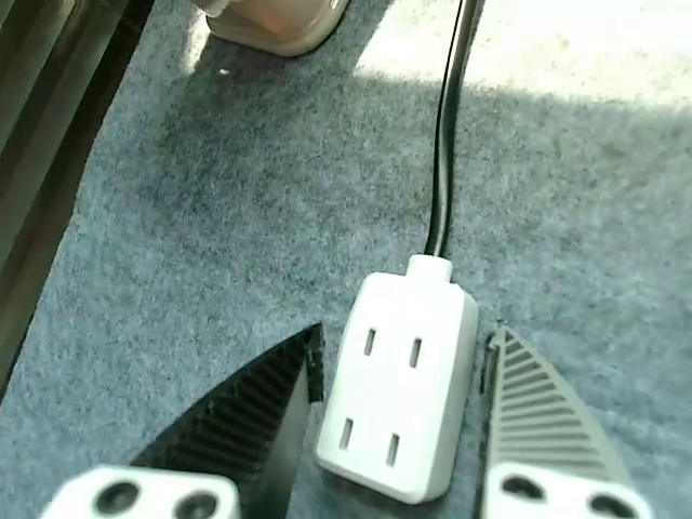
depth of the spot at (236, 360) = 16 centimeters
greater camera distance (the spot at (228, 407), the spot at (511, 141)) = the spot at (511, 141)
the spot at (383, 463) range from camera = 11 centimeters
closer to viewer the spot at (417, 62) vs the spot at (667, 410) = the spot at (667, 410)
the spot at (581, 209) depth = 12 centimeters
